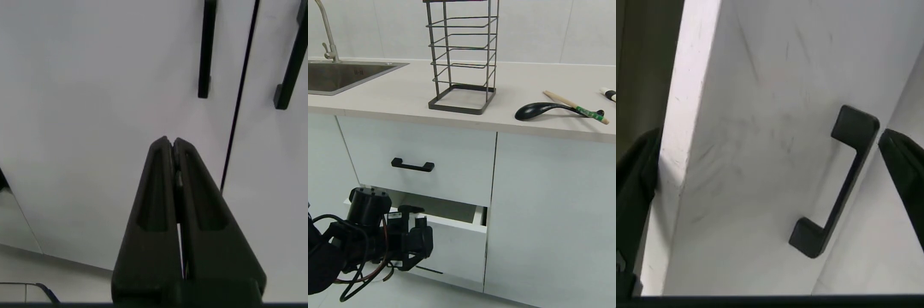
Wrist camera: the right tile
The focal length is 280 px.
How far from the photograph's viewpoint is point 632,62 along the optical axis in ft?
0.461

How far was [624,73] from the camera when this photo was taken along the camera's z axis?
140 mm

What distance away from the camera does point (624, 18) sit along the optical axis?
130 millimetres

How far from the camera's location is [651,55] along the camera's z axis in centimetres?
14.6

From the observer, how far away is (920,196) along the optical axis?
0.104m

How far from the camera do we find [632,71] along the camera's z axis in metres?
0.142

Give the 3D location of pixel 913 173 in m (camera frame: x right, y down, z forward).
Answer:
(0.054, 0.007, 0.108)

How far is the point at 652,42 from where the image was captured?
14.3cm

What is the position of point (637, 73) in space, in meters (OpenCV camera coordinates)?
(-0.070, -0.042, 0.145)

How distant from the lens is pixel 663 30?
0.476 ft

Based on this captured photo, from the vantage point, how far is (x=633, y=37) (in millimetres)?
136
